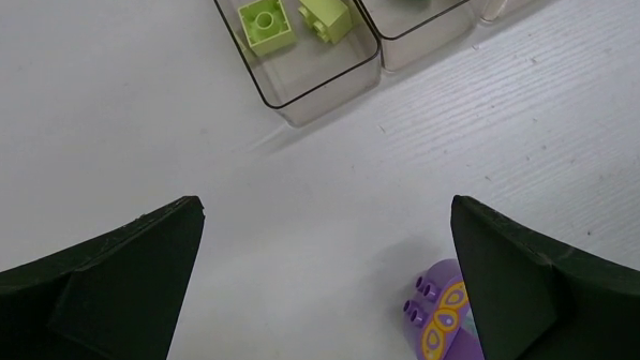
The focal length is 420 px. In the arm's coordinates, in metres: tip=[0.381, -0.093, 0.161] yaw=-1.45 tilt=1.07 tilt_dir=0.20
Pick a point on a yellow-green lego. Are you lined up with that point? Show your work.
Yellow-green lego: at (326, 14)
Spot straight below the gripper: (359, 218)
Error right in the image ~ -0.017 m
Error up in the image ~ 0.134 m
Image right, in the arm's axes = (cos(yaw), sin(yaw)) = (cos(-1.45), sin(-1.45)) = (0.121, -0.993)
Image up, in the arm's axes = (-sin(yaw), cos(yaw)) = (0.993, 0.121)
Move = error right * image right + error up * image up = -0.017 * (0.121, -0.993) + 0.134 * (0.993, 0.121) = (0.131, 0.033) m
New position = tip + move = (0.381, -0.093) + (0.131, 0.033) = (0.512, -0.060) m
Distance to move = sqrt(0.131**2 + 0.033**2) = 0.135 m
Lined up (within 0.02 m)? 0.135 >= 0.02, so no
